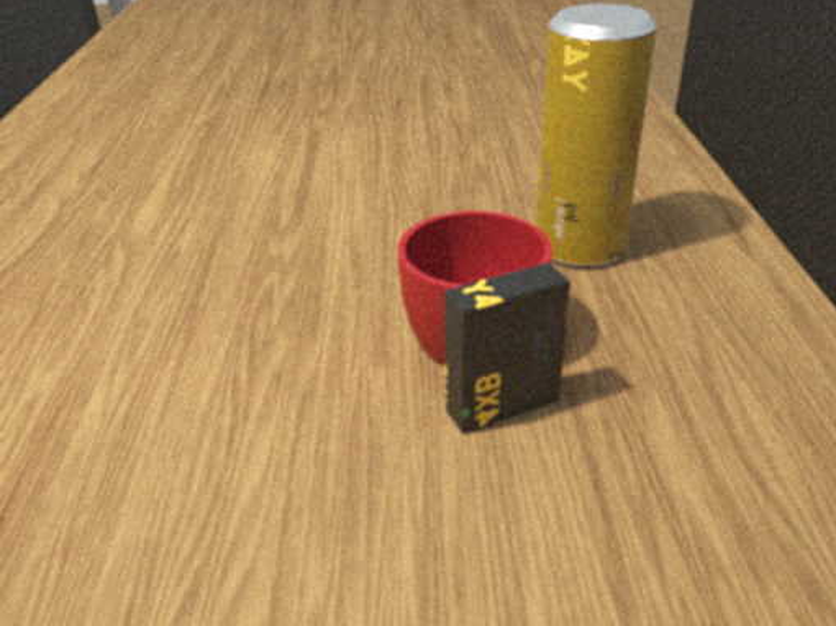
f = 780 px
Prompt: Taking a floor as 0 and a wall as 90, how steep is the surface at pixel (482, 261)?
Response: 82°.

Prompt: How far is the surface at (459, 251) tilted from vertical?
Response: 5°.

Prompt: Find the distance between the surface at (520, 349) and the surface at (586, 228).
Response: 12.9 cm.

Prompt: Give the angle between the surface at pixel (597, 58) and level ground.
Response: 90°.

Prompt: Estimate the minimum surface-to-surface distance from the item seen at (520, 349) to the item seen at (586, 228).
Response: 10.1 cm.

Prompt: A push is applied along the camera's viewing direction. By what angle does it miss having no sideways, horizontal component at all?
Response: 55°.

